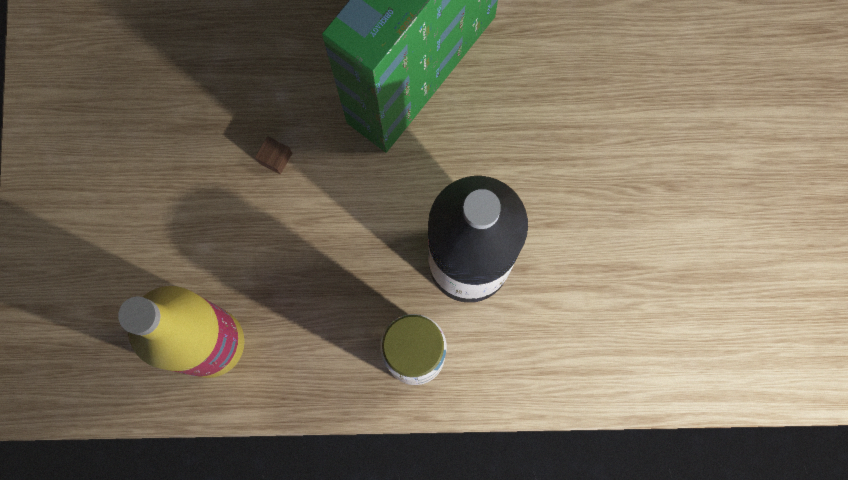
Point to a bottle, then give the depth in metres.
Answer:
(475, 237), 0.944 metres

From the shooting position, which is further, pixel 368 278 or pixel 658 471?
pixel 658 471

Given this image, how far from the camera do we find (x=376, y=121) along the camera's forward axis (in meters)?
1.127

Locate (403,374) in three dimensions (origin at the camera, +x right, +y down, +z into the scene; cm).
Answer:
(-1.9, 12.6, 105.6)

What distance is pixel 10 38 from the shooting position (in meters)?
1.266

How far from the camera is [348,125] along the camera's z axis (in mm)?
1248

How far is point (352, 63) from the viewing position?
0.980 m

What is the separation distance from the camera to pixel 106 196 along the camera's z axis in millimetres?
1236

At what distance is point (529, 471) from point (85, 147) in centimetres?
90.8

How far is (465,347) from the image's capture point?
120.7 centimetres

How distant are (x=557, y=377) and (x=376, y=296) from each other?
8.33 inches

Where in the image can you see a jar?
(413, 349)

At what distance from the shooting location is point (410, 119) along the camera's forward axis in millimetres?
1233

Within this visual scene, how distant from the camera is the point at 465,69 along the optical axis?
1.257 metres

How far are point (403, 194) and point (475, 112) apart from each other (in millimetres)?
122

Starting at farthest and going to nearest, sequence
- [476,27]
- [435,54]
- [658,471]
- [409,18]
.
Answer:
[658,471] > [476,27] > [435,54] > [409,18]

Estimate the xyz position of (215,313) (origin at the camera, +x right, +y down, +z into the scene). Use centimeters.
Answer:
(-19.7, 6.9, 106.6)

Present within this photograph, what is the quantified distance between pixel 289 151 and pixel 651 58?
0.414 metres

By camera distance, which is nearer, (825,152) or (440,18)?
(440,18)
